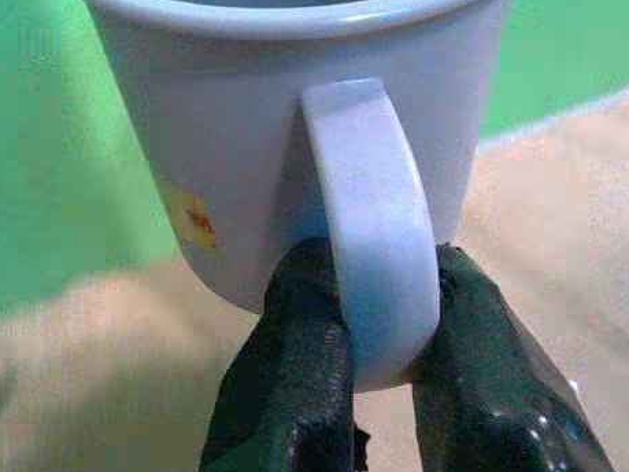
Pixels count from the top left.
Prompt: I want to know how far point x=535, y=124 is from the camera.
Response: about 13.2 inches

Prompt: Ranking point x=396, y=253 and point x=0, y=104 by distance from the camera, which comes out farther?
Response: point x=0, y=104

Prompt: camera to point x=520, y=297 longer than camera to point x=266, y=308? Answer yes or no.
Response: yes

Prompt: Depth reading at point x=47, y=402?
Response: about 7.9 inches

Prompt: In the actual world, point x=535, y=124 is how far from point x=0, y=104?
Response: about 11.1 inches

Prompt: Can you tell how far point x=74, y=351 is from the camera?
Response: about 8.5 inches

